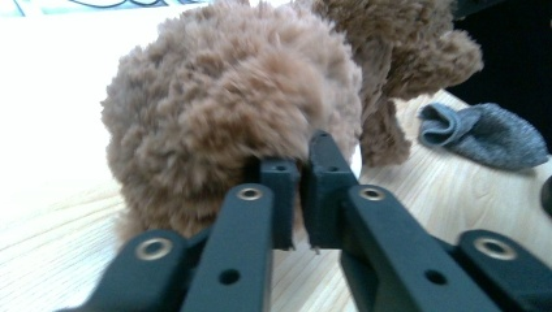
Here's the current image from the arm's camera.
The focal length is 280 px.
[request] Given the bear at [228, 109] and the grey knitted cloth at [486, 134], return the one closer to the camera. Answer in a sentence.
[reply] It's the bear.
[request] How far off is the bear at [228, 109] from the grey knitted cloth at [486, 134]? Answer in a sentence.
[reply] I get 40.8 centimetres.
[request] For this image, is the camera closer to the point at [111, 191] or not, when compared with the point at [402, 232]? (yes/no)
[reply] No
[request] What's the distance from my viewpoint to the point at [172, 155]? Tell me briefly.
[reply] Roughly 9.6 centimetres from the viewpoint.
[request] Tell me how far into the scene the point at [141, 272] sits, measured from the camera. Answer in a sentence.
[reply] It's about 5.4 centimetres away.
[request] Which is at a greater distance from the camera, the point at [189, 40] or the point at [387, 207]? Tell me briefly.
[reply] Probably the point at [189, 40].
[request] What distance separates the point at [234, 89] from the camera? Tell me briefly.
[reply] About 8.6 centimetres.
